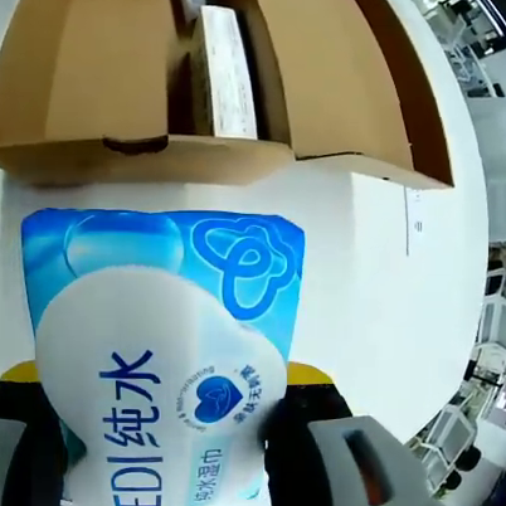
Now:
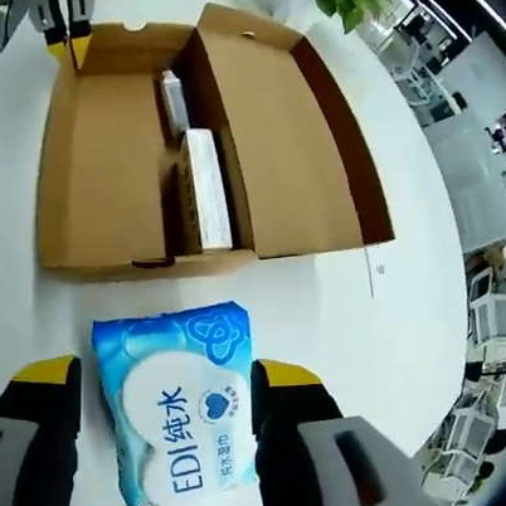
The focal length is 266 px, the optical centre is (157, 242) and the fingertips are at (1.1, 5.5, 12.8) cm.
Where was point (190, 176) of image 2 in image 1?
[203, 54]
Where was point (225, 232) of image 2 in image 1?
[249, 120]
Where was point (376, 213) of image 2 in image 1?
[434, 149]
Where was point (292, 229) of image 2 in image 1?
[339, 134]
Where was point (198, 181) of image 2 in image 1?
[213, 59]
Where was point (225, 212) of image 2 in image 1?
[250, 97]
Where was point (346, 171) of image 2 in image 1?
[399, 96]
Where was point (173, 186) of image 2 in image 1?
[184, 78]
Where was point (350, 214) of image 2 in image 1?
[403, 142]
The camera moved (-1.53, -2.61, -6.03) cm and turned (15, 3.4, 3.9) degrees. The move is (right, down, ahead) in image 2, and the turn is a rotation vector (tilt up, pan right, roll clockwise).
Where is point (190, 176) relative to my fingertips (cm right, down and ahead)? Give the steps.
Match in image 1: (203, 54)
Lens distortion: too large to triangulate
Estimated depth ≈ 22.8 cm
Right of the camera ≈ 3.0 cm
Down from the camera ≈ -5.8 cm
From the fingertips = (right, down, depth) - fingertips = (3.0, -5.8, 22.8) - (1.1, 5.5, 12.8) = (1.9, -11.3, 10.0) cm
Between the fingers? no
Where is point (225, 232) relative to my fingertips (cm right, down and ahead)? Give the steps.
Match in image 1: (249, 120)
Lens distortion: too large to triangulate
Estimated depth ≈ 21.1 cm
Right of the camera ≈ 5.6 cm
Down from the camera ≈ -0.9 cm
From the fingertips = (right, down, depth) - fingertips = (5.6, -0.9, 21.1) - (1.1, 5.5, 12.8) = (4.5, -6.4, 8.3) cm
Between the fingers? no
